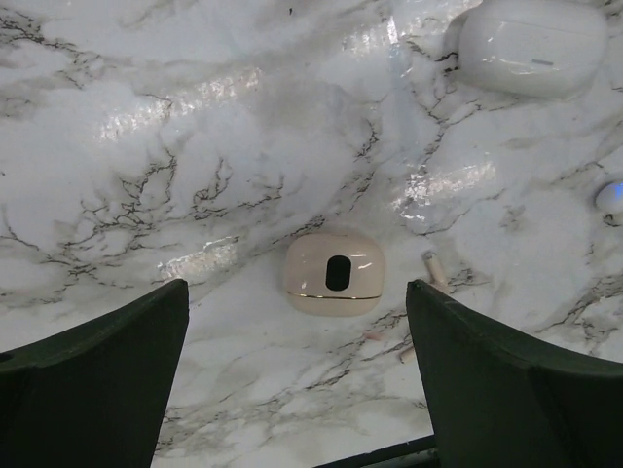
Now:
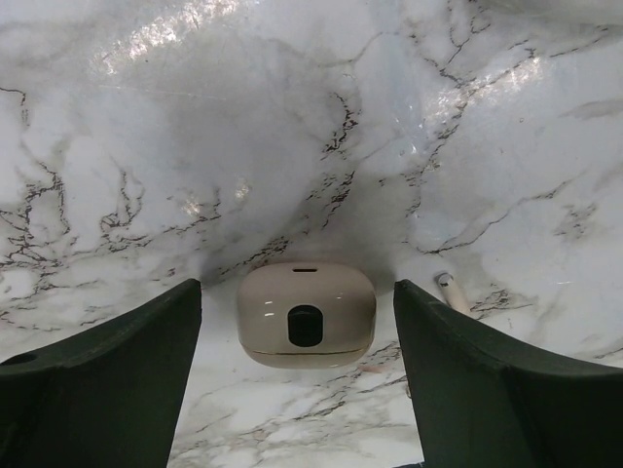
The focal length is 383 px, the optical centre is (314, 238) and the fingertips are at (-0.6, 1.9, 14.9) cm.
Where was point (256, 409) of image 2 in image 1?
[275, 377]
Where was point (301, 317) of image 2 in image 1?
[336, 265]
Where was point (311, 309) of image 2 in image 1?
[344, 259]
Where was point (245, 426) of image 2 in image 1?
[263, 396]
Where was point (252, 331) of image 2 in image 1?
[298, 277]
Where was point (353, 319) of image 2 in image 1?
[371, 270]
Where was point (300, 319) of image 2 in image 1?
[335, 266]
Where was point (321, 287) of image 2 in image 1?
[352, 245]
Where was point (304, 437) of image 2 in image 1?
[311, 409]
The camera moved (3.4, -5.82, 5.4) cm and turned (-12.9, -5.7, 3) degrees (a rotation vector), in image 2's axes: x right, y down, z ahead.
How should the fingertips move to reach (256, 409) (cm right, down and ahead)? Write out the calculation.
Match in image 1: (275, 377)
Lens distortion: small
Corrected for the turn = (275, 377) rotated by (12.9, 5.7, -3) degrees = (319, 286)
Parallax in y = 286 - 409 = -123 px
Pixels from centre = 286 - 238 = 48 px
Depth = (focal length * move down - pixels from centre * move ahead) / parallax = (383 * (-5.82) - 48 * 5.4) / (-123) = (-2229.06 - 259.2) / (-123) = -2488.26 / (-123) = 20.2 cm
Right of the camera = (x - centre x) * depth / focal length = (256 - 314) * 20.2 / 383 = -3.1 cm
Down from the camera = (y - centre y) * depth / focal length = (409 - 238) * 20.2 / 383 = 9.0 cm
From the fingertips = (right, down, depth) - fingertips = (-3.1, 9.0, 20.2) - (-0.6, 1.9, 14.9) = (-2.5, 7.1, 5.3) cm
Between the fingers? no
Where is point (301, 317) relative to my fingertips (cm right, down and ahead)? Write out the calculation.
Match in image 1: (336, 265)
Lens distortion: small
Corrected for the turn = (336, 265) rotated by (12.9, 5.7, -3) degrees = (374, 176)
Parallax in y = 176 - 317 = -141 px
Pixels from centre = 176 - 238 = -62 px
Depth = (focal length * move down - pixels from centre * move ahead) / parallax = (383 * (-5.82) - (-62) * 5.4) / (-141) = (-2229.06 - (-334.8)) / (-141) = -1894.26 / (-141) = 13.4 cm
Right of the camera = (x - centre x) * depth / focal length = (301 - 314) * 13.4 / 383 = -0.5 cm
Down from the camera = (y - centre y) * depth / focal length = (317 - 238) * 13.4 / 383 = 2.8 cm
From the fingertips = (right, down, depth) - fingertips = (-0.5, 2.8, 13.4) - (-0.6, 1.9, 14.9) = (0.1, 0.9, -1.5) cm
Between the fingers? yes
